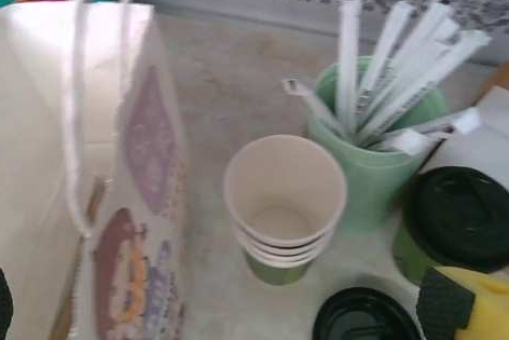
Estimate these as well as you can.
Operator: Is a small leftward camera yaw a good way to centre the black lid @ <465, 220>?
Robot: no
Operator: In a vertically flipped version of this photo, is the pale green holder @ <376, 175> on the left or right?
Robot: right
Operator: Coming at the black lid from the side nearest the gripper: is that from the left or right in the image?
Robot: left
